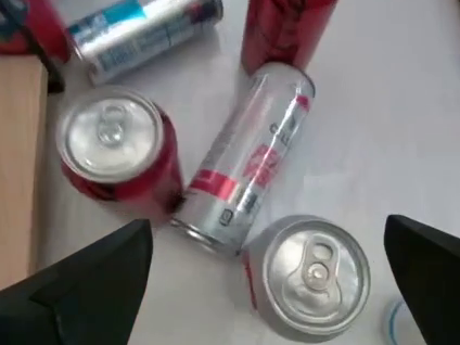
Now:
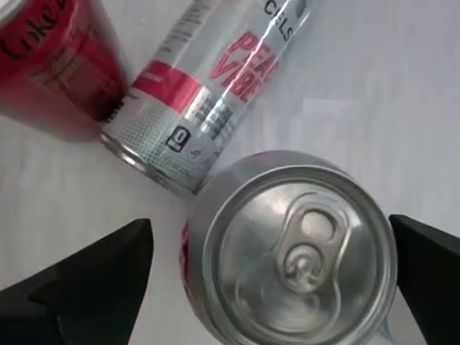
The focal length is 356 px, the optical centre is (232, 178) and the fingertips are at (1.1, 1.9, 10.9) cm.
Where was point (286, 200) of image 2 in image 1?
[303, 239]
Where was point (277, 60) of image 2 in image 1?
[282, 158]
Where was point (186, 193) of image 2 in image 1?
[231, 255]
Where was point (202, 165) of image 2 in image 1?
[242, 233]
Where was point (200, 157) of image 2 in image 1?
[240, 228]
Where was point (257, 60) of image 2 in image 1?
[270, 160]
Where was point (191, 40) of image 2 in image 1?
[224, 154]
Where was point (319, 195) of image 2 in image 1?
[321, 236]
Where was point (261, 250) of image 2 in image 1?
[293, 268]
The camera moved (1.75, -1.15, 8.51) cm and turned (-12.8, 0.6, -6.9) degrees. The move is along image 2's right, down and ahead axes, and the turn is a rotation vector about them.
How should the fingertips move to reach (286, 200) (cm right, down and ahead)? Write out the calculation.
Match in image 1: (303, 239)
Lens distortion: small
Without the rotation = (303, 239) rotated by (12.8, -0.6, 6.9) degrees = (295, 167)
Shift in y = 167 - 200 = -33 px
Pixels from centre = 167 - 178 = -11 px
Depth = (focal length * move down - pixels from centre * move ahead) / shift = (356 * (-1.15) - (-11) * 8.51) / (-33) = (-409.4 - (-93.61)) / (-33) = -315.79 / (-33) = 9.6 cm
Right of the camera = (x - centre x) * depth / focal length = (286 - 232) * 9.6 / 356 = 1.5 cm
Down from the camera = (y - centre y) * depth / focal length = (200 - 178) * 9.6 / 356 = 0.6 cm
Offset = (right, down, depth) - fingertips = (1.5, 0.6, 9.6) - (1.1, 1.9, 10.9) = (0.4, -1.3, -1.3) cm
Between the fingers? maybe
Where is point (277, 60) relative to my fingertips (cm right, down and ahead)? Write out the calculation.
Match in image 1: (282, 158)
Lens distortion: small
Without the rotation = (282, 158) rotated by (12.8, -0.6, 6.9) degrees = (287, 82)
Shift in y = 82 - 60 = 22 px
Pixels from centre = 82 - 178 = -96 px
Depth = (focal length * move down - pixels from centre * move ahead) / shift = (356 * (-1.15) - (-96) * 8.51) / 22 = (-409.4 - (-816.96)) / 22 = 407.56 / 22 = 18.5 cm
Right of the camera = (x - centre x) * depth / focal length = (277 - 232) * 18.5 / 356 = 2.3 cm
Down from the camera = (y - centre y) * depth / focal length = (60 - 178) * 18.5 / 356 = -6.1 cm
Offset = (right, down, depth) - fingertips = (2.3, -6.1, 18.5) - (1.1, 1.9, 10.9) = (1.2, -8.0, 7.6) cm
Between the fingers? no
